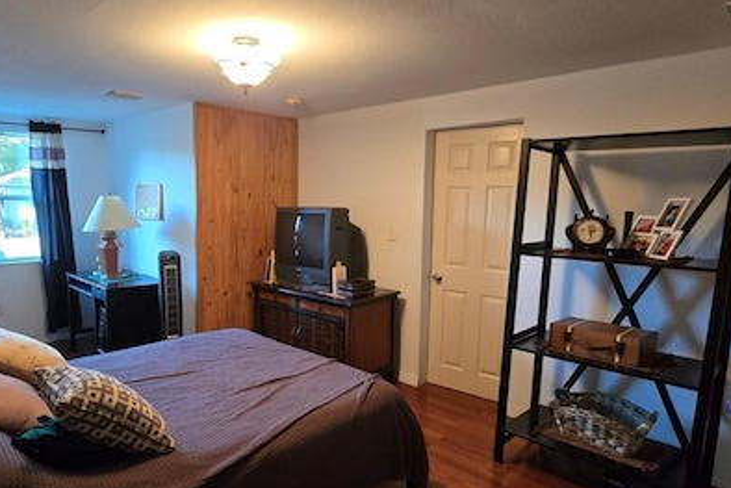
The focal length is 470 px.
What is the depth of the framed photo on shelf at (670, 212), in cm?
230.7
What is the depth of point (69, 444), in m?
1.45
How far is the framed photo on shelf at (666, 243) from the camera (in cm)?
224.0
